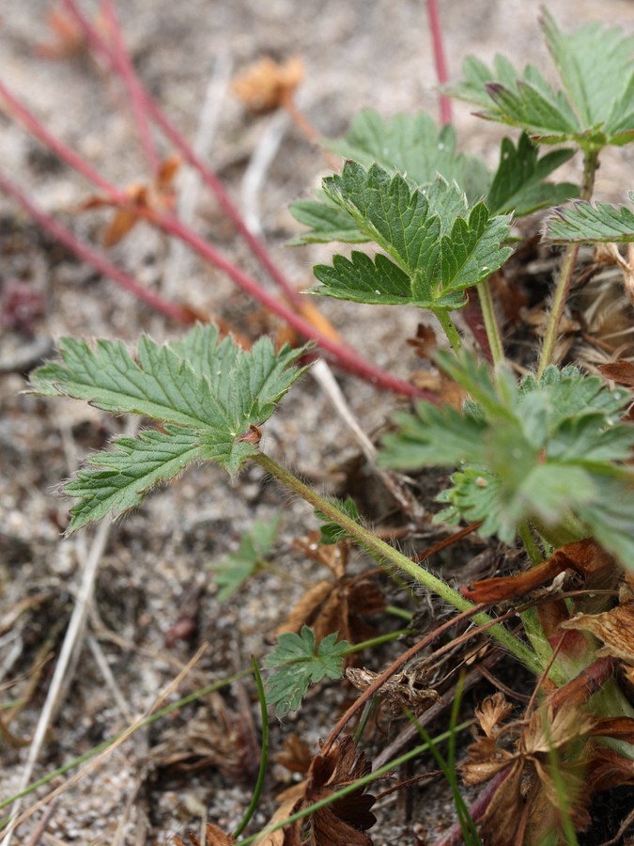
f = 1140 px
Find the true width of the dried brown leaf seen at (398, 689). Measure in m. Leave out the unit.
Answer: 0.005
Please tell me how long the serrated green leaf seen at (170, 398) is. Measure in m. Leave out the unit.
Answer: 0.030
